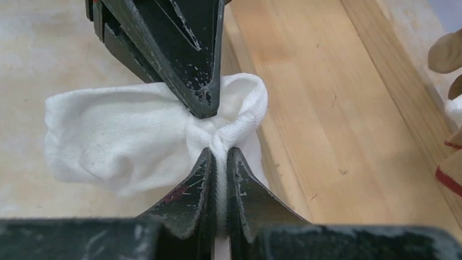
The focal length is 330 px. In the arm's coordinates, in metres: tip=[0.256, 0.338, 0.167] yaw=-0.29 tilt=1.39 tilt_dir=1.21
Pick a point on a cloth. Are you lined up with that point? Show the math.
Cloth: pixel (221, 156)
Spot straight below the gripper: (224, 155)
Error right in the image ≈ -0.006 m
Error up in the image ≈ -0.007 m
Image right, in the arm's axes = (cos(yaw), sin(yaw)) = (cos(-0.29), sin(-0.29)) = (0.958, -0.286)
Image up, in the arm's axes = (-sin(yaw), cos(yaw)) = (0.286, 0.958)
Move = error right * image right + error up * image up = -0.006 * (0.958, -0.286) + (-0.007) * (0.286, 0.958) = (-0.008, -0.005) m
Target = tip + move = (0.256, 0.338) + (-0.008, -0.005) = (0.248, 0.333) m
Distance to move = sqrt((-0.008)^2 + (-0.005)^2) = 0.009 m
Lined up (within 0.02 m)? 0.009 < 0.02, so yes
